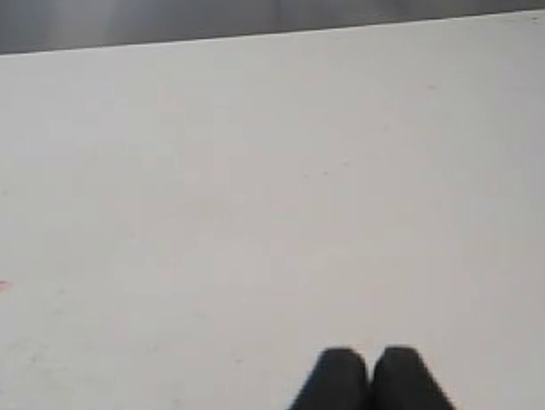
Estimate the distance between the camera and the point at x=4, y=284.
approximately 446 mm
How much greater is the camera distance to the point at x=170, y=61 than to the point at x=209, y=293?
approximately 213 mm
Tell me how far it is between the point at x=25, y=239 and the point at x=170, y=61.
approximately 208 mm
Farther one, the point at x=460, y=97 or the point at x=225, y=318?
the point at x=460, y=97
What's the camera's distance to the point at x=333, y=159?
approximately 506 mm
